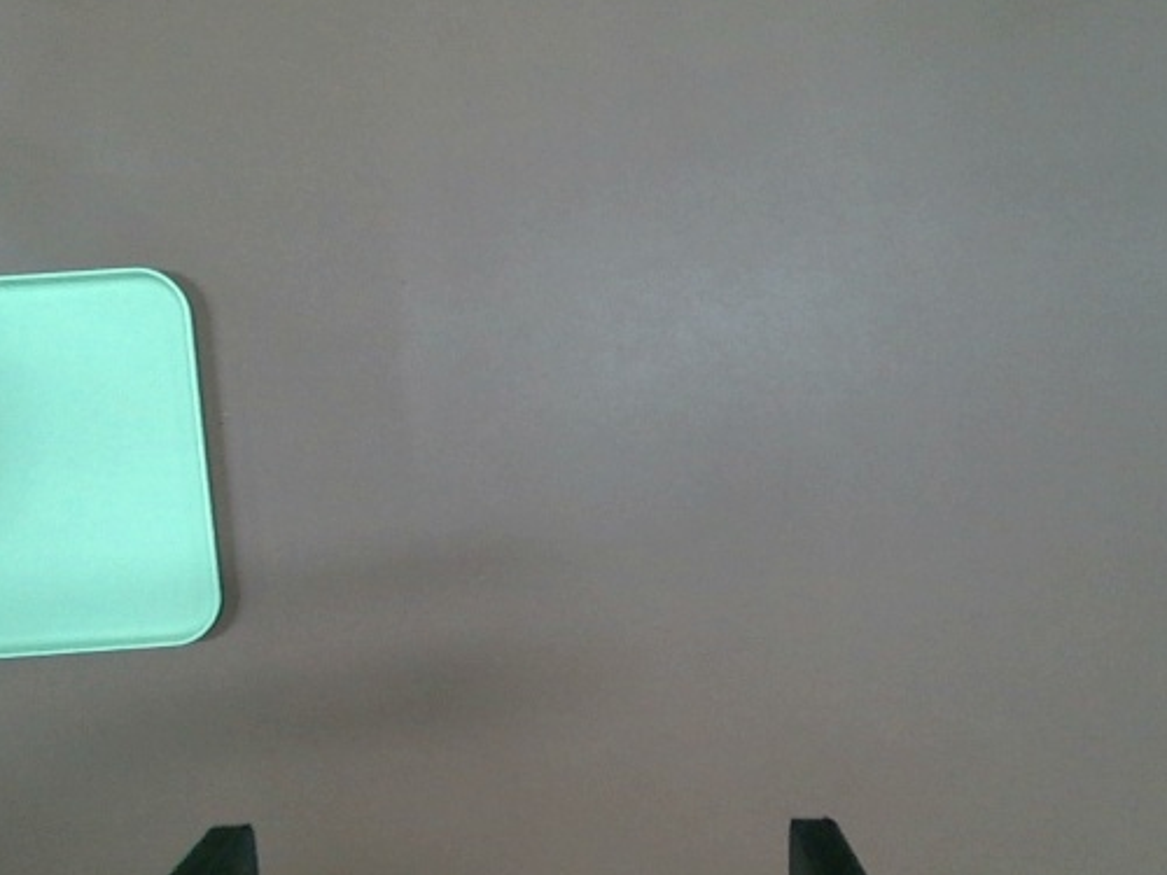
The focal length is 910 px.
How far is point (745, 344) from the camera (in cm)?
64.4
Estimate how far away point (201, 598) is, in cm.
64.6
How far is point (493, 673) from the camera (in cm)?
66.2
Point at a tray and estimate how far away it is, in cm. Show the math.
Location: (22, 484)
Endpoints: (4, 278), (28, 653)
Apparent size = √((28 − 4)² + (653 − 278)²) = 376 px
Real size ≈ 26.5 cm
Distance from the camera = focal length × real size ÷ apparent size = 910 × 26.5 ÷ 376 = 64.1 cm
